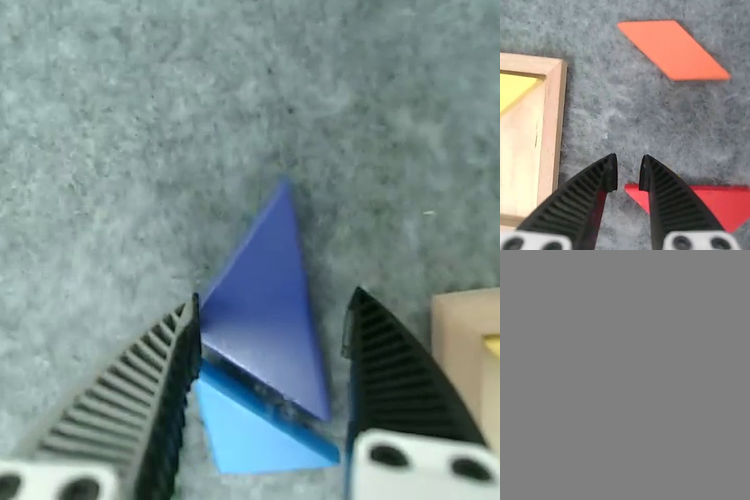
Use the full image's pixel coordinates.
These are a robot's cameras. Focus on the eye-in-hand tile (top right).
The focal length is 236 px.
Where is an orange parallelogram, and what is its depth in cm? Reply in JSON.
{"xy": [672, 49], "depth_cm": 14.2}
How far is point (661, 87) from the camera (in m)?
0.152
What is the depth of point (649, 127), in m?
0.155
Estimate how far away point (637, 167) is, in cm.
15.7
